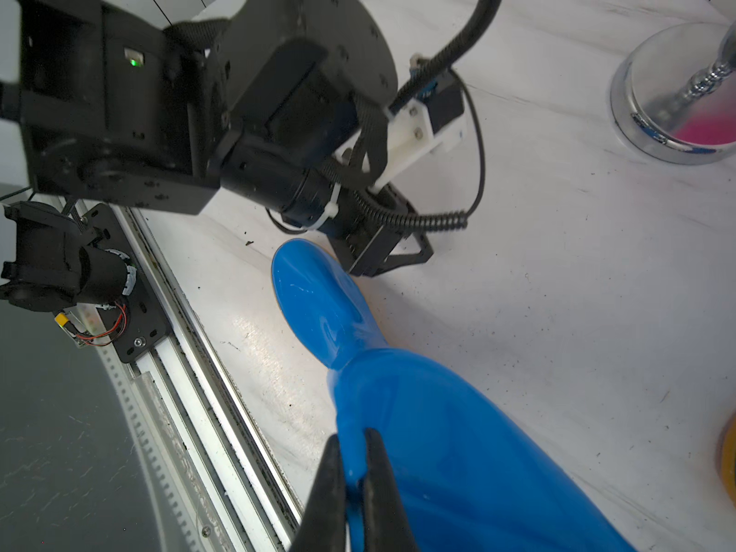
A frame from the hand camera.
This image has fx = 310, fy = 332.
Along the camera's viewing axis, point column 142, row 529 is 34 centimeters out.
From where the picture was taken, point column 650, row 233 is about 36 centimeters away.
The distance from the camera to point column 56, row 327 is 38 centimeters.
The picture puts point column 468, row 319 at a depth of 35 centimeters.
Point column 134, row 107 lies at roughly 14 centimeters from the camera.
The picture puts point column 82, row 462 at a depth of 35 centimeters.
Relative to the camera, point column 585, row 364 sits at a depth of 34 centimeters.
The segment joining point column 650, row 233 and point column 468, row 319 has a length of 22 centimeters.
